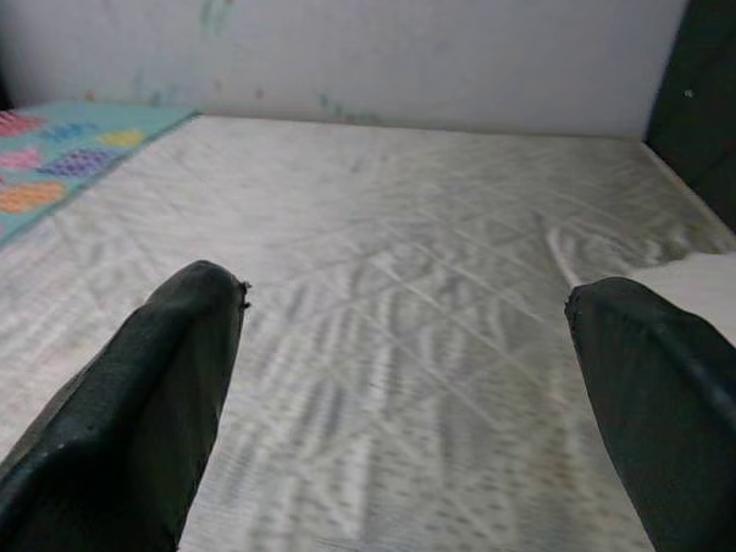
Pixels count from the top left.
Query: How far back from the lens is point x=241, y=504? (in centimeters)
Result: 44.5 centimeters.
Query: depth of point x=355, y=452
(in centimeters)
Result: 49.1 centimeters.
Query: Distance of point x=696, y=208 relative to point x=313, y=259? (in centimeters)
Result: 72.6 centimeters.
